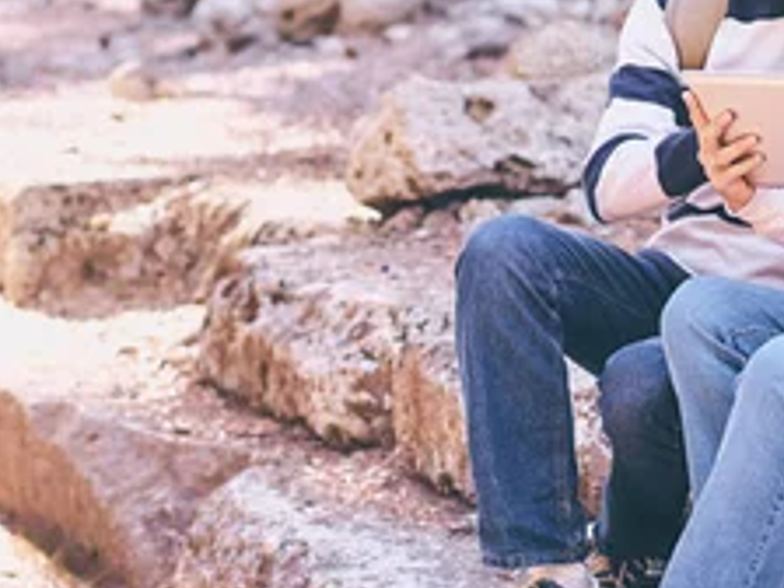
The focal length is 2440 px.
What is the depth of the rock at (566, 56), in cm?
797.3
